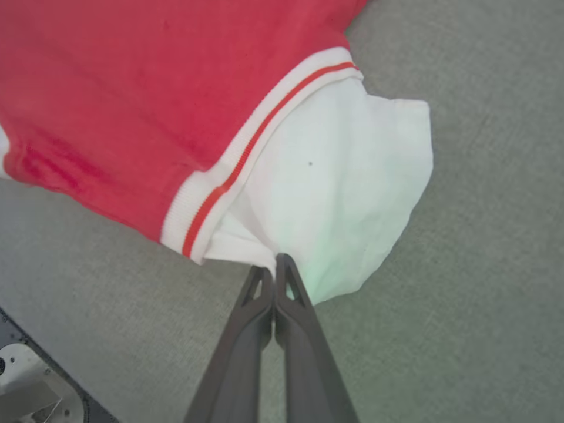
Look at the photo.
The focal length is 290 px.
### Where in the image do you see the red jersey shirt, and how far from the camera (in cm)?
column 128, row 87, 18.4 centimetres

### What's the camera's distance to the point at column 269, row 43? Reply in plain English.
It's about 18.3 centimetres away.

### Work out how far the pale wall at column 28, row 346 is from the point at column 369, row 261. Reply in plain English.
The camera can't see the pale wall from here.

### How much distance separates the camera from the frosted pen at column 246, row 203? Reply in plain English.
I can't spot any frosted pen.

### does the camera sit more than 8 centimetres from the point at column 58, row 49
Yes

